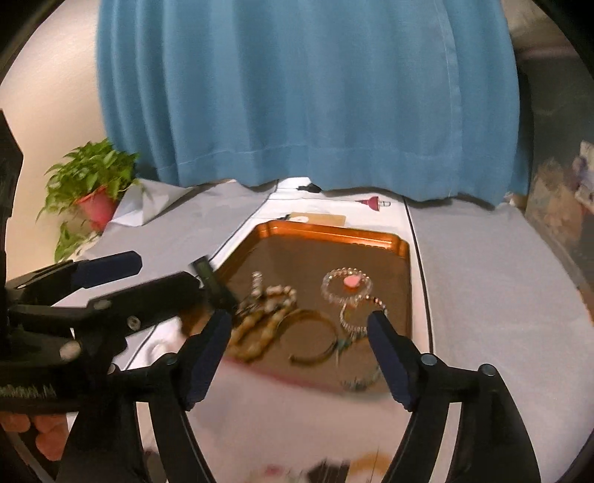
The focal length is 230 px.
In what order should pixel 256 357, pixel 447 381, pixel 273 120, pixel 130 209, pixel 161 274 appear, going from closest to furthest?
pixel 447 381 < pixel 256 357 < pixel 161 274 < pixel 273 120 < pixel 130 209

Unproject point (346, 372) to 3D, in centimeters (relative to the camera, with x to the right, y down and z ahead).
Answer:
(4.5, 11.1, 18.4)

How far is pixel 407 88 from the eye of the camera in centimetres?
30.5

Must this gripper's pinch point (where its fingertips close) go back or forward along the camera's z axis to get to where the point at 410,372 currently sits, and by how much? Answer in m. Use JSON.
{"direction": "back", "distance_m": 0.062}

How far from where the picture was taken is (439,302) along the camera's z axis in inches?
9.22

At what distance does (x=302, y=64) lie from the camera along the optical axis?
0.359 meters

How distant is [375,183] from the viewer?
46.1cm

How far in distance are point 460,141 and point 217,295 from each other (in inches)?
19.38

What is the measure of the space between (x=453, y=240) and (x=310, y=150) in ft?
1.157

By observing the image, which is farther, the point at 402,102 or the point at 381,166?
the point at 381,166

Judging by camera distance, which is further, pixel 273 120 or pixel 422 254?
pixel 273 120

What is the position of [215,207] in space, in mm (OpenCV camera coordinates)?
(-210, -112, 549)

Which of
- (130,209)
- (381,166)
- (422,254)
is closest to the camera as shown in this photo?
(422,254)

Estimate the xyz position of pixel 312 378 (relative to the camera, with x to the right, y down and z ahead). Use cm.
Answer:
(1.3, 11.5, 18.5)

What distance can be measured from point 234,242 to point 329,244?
0.551ft

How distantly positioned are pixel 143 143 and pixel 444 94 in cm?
83.8

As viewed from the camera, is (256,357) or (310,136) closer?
(256,357)

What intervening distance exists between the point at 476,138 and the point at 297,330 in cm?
50.6

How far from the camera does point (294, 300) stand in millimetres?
262

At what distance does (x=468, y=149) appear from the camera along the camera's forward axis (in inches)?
13.74

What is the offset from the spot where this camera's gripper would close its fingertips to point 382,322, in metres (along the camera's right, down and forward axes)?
(0.039, -0.003, -0.030)

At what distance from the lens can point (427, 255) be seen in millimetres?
310

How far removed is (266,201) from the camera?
537 millimetres

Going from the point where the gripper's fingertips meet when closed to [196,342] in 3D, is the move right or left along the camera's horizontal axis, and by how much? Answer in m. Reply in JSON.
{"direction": "left", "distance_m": 0.043}

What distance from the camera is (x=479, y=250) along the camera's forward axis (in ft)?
0.974

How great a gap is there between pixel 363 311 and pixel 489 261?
243 mm

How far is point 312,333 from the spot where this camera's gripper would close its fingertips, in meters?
0.112
